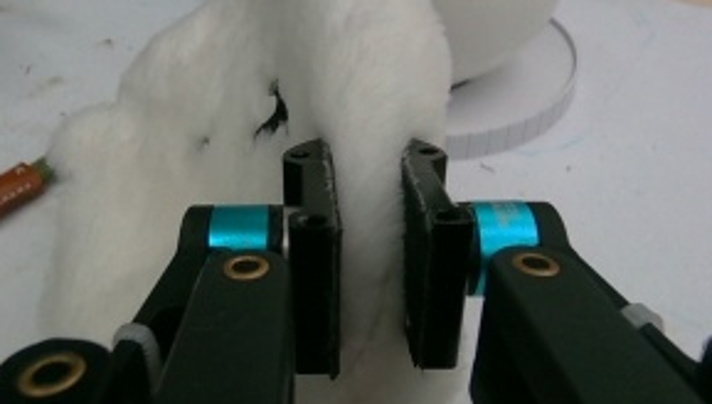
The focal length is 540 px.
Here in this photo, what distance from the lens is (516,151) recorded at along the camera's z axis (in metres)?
0.265

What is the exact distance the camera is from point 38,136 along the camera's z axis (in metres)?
0.282

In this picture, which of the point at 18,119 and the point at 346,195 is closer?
the point at 346,195

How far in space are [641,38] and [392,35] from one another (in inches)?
11.48

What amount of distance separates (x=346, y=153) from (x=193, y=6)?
1.104 feet

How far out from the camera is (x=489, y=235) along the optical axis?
8.8 centimetres

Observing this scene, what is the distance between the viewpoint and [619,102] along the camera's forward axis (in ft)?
0.954

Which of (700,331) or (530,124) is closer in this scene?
(700,331)

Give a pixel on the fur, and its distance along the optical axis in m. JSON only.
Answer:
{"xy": [338, 104], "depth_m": 0.105}

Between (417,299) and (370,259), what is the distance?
1.4 cm

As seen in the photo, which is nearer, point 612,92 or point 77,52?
point 612,92

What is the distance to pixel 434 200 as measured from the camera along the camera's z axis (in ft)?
0.293

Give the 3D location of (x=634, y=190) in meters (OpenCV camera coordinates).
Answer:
(0.122, -0.005, 0.244)

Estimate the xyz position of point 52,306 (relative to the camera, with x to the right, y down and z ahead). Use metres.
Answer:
(-0.116, 0.040, 0.195)

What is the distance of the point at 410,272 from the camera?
97mm

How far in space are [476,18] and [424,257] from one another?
16.3 centimetres

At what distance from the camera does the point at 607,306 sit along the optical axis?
6.9cm

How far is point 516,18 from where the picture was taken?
0.231 meters
